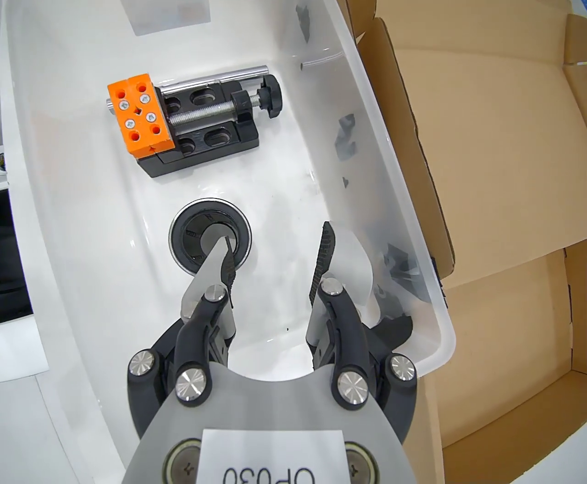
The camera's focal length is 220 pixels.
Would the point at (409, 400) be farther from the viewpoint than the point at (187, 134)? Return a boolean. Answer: false
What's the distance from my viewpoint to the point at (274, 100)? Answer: 193 millimeters
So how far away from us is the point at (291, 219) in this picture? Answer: 217 millimeters
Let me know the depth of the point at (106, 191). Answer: 198 millimeters
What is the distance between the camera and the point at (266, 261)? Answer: 212 millimeters
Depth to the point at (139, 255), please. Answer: 199 millimeters
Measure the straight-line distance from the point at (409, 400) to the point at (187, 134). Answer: 222 millimeters
